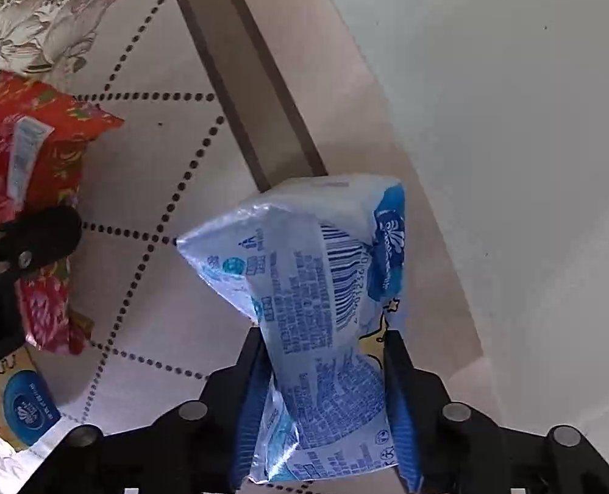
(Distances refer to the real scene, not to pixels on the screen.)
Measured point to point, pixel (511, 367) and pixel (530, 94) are 103 mm apart.
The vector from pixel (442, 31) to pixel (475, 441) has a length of 124 mm.
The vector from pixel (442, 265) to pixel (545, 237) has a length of 41 mm.
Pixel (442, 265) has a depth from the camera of 122 mm.
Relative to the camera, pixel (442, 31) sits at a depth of 108 mm.
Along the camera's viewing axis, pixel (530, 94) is 107 mm out.
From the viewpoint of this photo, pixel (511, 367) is 124 mm away.
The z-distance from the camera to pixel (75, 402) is 158 mm.
